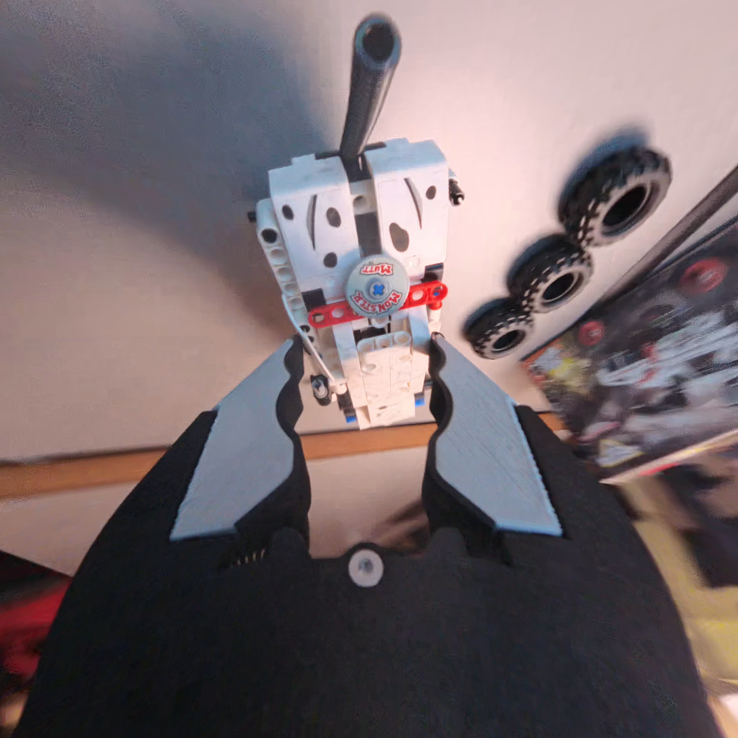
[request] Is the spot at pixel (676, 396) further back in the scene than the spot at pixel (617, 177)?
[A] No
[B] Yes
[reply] [B]
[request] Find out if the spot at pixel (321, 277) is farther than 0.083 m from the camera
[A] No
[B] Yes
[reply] [B]
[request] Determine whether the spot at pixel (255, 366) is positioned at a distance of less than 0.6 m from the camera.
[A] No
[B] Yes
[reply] [B]
